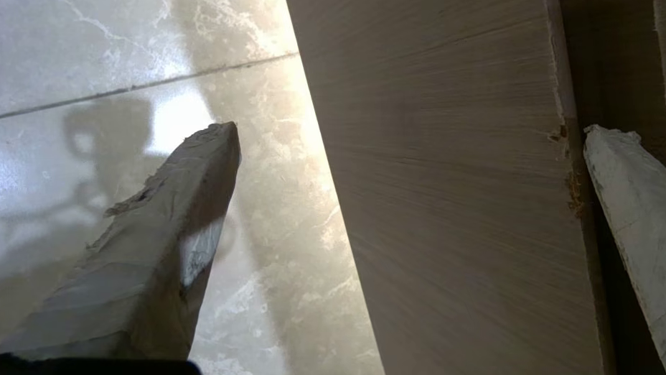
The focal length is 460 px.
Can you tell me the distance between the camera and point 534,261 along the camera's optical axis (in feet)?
0.588

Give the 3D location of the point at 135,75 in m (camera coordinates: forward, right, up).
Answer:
(0.525, -0.215, 0.124)

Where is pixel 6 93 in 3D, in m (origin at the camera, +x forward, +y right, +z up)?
(0.490, -0.325, 0.094)

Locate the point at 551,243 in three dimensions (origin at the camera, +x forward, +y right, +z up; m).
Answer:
(0.167, 0.081, -0.021)

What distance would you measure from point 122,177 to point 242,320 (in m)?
0.221

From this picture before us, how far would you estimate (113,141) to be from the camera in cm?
52.6

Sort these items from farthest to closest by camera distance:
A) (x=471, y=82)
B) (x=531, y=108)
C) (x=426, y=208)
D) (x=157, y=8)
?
1. (x=157, y=8)
2. (x=426, y=208)
3. (x=471, y=82)
4. (x=531, y=108)

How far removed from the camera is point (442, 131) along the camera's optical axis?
0.694 ft

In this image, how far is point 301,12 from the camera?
1.107 feet

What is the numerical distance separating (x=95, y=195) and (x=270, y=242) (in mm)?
200

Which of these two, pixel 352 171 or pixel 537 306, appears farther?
pixel 352 171

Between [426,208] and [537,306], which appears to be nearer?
[537,306]

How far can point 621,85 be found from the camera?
12.5 centimetres

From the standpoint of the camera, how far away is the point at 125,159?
53.2cm

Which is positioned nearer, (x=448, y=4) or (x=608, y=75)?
(x=608, y=75)

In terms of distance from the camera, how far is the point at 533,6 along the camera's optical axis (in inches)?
5.42

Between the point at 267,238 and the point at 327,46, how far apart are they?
33.2 centimetres

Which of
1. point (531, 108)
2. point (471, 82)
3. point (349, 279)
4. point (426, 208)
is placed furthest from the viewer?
point (349, 279)

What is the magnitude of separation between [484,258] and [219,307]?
0.439m

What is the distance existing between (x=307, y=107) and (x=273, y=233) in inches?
6.45

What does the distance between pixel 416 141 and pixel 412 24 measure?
0.199 ft

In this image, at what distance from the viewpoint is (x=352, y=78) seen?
0.290 metres

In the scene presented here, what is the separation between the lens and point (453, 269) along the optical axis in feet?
0.798
